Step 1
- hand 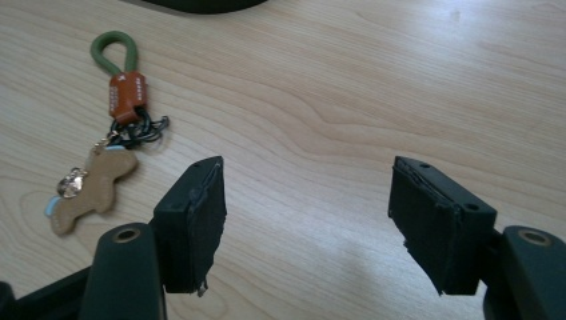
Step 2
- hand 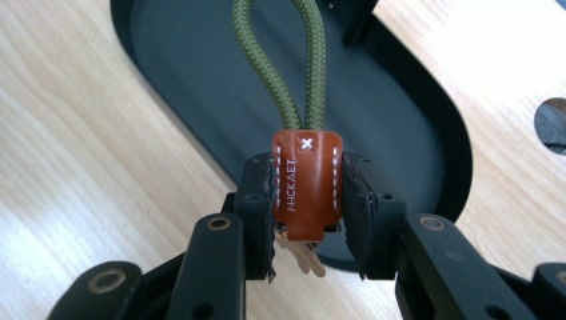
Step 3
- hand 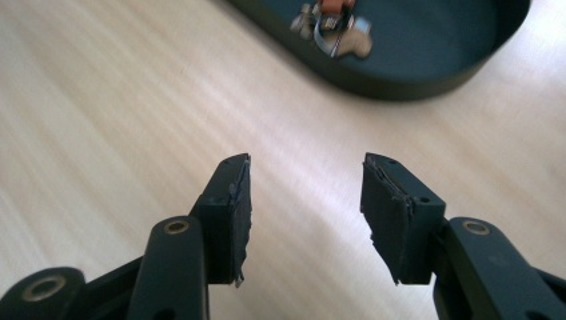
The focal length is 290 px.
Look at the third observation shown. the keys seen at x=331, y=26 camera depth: 20.0 cm.
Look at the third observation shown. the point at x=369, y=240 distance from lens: 16.2 cm.
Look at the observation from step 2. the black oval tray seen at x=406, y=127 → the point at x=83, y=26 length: 26.2 cm.
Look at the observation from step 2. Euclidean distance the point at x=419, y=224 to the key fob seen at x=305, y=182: 3.7 cm.
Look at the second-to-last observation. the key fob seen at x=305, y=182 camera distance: 9.5 cm.
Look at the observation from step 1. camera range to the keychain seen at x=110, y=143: 18.1 cm.
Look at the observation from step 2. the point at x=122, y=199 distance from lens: 20.7 cm.
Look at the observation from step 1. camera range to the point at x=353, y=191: 15.9 cm.
